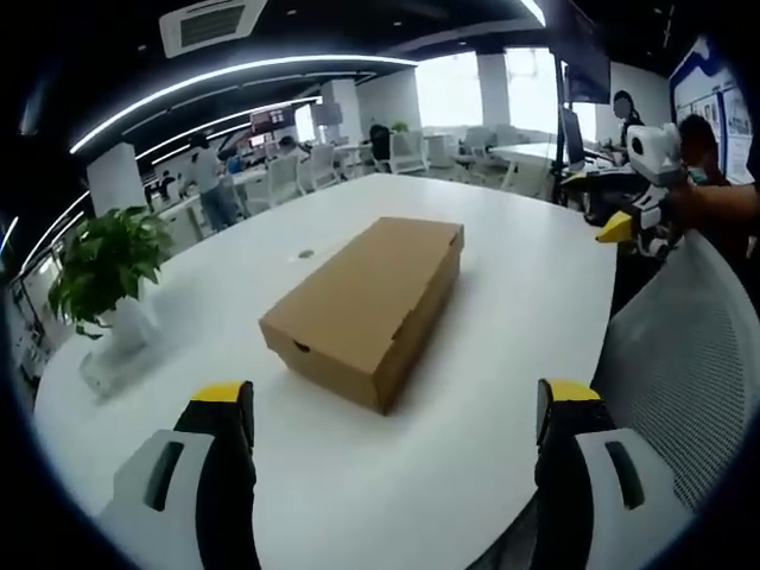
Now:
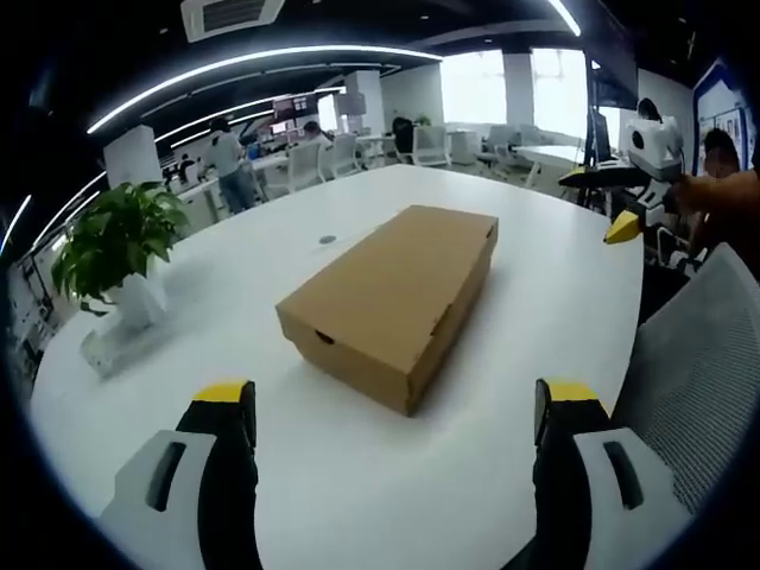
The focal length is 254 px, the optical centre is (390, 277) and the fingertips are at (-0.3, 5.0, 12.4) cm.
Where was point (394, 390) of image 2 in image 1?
[364, 390]
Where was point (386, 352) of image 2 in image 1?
[354, 356]
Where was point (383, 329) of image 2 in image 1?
[352, 336]
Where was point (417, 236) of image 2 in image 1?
[384, 248]
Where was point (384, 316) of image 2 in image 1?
[352, 324]
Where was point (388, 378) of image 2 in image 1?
[357, 379]
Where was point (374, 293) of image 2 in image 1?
[344, 304]
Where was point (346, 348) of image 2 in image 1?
[320, 355]
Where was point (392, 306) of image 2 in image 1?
[360, 315]
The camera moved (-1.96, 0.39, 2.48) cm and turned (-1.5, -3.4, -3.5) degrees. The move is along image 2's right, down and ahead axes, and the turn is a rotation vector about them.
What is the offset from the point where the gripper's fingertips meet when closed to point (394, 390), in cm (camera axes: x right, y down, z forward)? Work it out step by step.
Match in image 1: (364, 390)
Lens distortion: too large to triangulate
Depth by eye ≈ 19.6 cm
Right of the camera ≈ 0.3 cm
Down from the camera ≈ 9.4 cm
From the fingertips = (right, down, depth) - fingertips = (0.3, 9.4, 19.6) - (-0.3, 5.0, 12.4) = (0.6, 4.4, 7.2) cm
Is that point where the fingertips would close? no
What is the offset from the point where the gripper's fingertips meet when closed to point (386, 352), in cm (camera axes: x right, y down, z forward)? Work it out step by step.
Match in image 1: (354, 356)
Lens distortion: too large to triangulate
Depth by eye ≈ 18.7 cm
Right of the camera ≈ -0.3 cm
Down from the camera ≈ 5.7 cm
From the fingertips = (right, down, depth) - fingertips = (-0.3, 5.7, 18.7) - (-0.3, 5.0, 12.4) = (0.0, 0.7, 6.3) cm
Is that point where the fingertips would close? no
